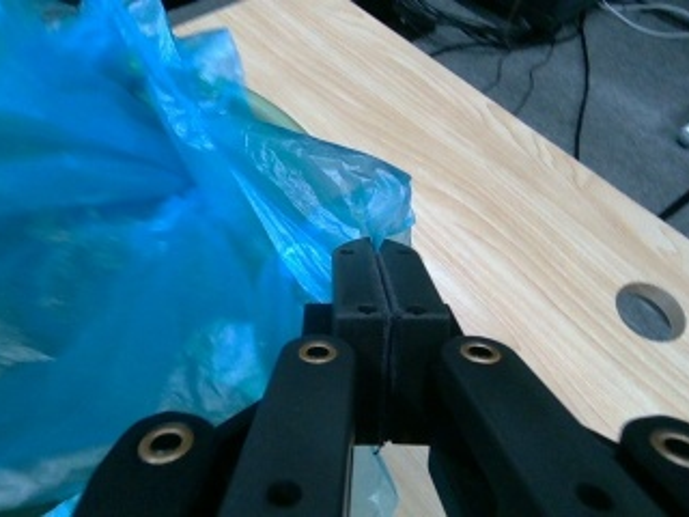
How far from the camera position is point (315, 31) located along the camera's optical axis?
544mm

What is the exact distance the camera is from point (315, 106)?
47.5 centimetres

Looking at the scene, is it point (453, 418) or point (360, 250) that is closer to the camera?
point (453, 418)

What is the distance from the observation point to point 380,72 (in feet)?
1.66

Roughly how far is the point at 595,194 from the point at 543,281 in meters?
0.11

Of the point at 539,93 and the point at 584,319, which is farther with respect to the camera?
the point at 539,93

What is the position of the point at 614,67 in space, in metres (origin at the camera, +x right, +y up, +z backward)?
(0.853, 0.602, -1.505)

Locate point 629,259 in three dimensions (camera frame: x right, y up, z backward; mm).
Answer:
(231, -1, -388)

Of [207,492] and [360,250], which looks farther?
[360,250]

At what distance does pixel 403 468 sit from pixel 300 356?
25.9 centimetres

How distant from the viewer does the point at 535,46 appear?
5.106 ft

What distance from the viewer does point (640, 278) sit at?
0.38m

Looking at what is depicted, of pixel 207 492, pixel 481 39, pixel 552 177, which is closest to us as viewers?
pixel 207 492

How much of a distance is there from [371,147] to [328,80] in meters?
0.11

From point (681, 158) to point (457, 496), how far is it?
1.56m

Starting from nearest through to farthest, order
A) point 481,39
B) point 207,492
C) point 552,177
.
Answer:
point 207,492 → point 552,177 → point 481,39

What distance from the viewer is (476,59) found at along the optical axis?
1506 millimetres

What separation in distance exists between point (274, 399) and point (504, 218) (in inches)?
14.91

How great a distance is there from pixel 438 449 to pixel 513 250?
1.108 feet

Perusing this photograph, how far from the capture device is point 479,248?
38.9cm

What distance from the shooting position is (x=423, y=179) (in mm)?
427

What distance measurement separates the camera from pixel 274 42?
53.2 cm

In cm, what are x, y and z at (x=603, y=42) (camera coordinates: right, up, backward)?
(85.8, 71.7, -157.6)
